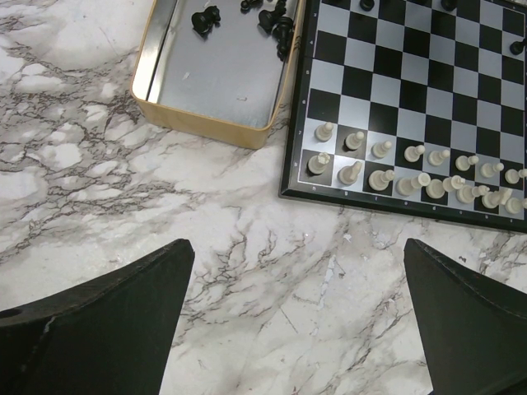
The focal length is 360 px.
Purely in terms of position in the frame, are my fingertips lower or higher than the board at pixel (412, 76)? lower
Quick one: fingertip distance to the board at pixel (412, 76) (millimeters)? 299 millimeters
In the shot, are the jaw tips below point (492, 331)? no
